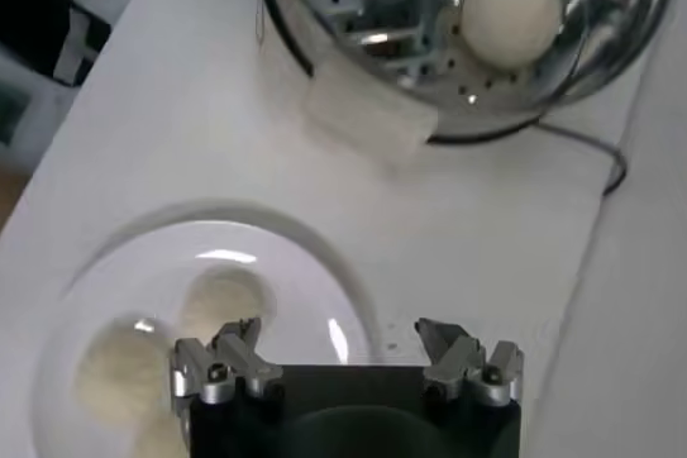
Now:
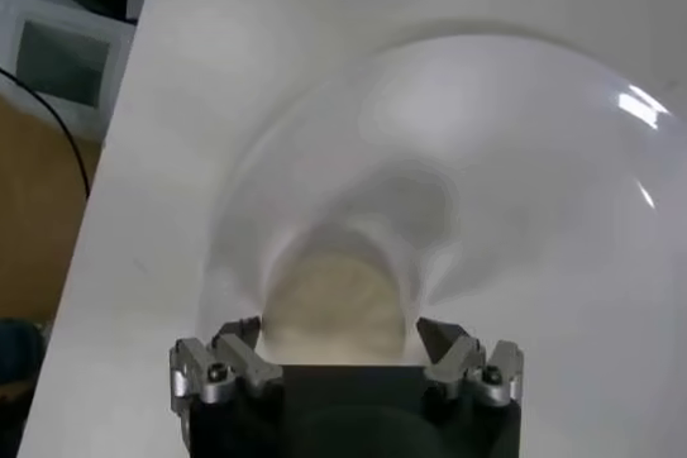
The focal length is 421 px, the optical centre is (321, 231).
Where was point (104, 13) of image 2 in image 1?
[33, 68]
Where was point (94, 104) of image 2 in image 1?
[7, 142]
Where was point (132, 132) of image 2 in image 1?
[17, 236]
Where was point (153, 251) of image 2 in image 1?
[17, 316]
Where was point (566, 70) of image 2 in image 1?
[286, 247]
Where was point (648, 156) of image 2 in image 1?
[328, 301]
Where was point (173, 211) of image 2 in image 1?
[36, 292]
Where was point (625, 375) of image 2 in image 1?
hidden
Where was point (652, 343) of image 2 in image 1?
hidden
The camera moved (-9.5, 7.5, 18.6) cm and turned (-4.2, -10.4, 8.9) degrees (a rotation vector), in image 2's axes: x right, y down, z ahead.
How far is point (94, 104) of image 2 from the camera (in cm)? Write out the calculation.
In image 1: (7, 142)
Lens distortion: small
With the camera's turn undone = (7, 142) rotated by (4.2, 10.4, -8.9) degrees = (99, 161)
Parallax in y = 161 − 104 = 57 px
Pixels from centre = 161 − 231 = -70 px
Depth = (focal length × move down − pixels from centre × move ahead) / parallax = (421 × 7.5 − (-70) × 18.6) / 57 = (3157.5 − (-1302)) / 57 = 4459.5 / 57 = 78.2 cm
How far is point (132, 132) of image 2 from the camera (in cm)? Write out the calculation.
In image 1: (17, 236)
Lens distortion: small
With the camera's turn undone = (17, 236) rotated by (4.2, 10.4, -8.9) degrees = (123, 243)
Parallax in y = 243 − 132 = 111 px
Pixels from centre = 243 − 231 = 12 px
Depth = (focal length × move down − pixels from centre × move ahead) / parallax = (421 × 7.5 − 12 × 18.6) / 111 = (3157.5 − 223.2) / 111 = 2934.3 / 111 = 26.4 cm
